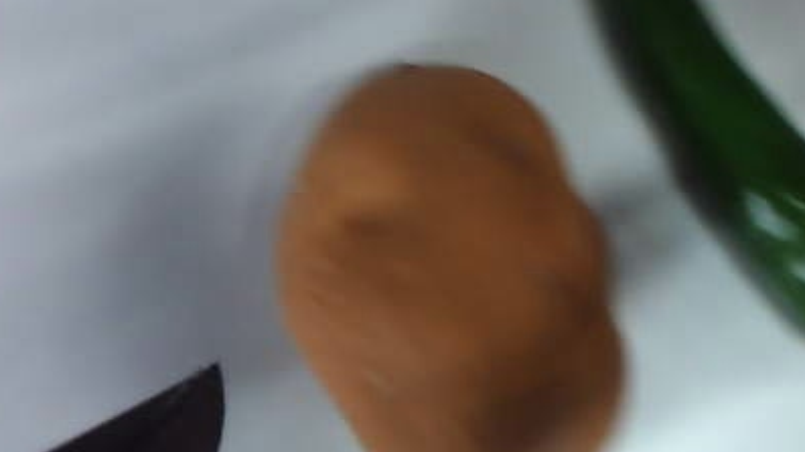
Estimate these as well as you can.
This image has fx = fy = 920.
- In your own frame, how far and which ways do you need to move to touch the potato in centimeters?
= 1.6 to the left; 0.7 up; 3.2 forward
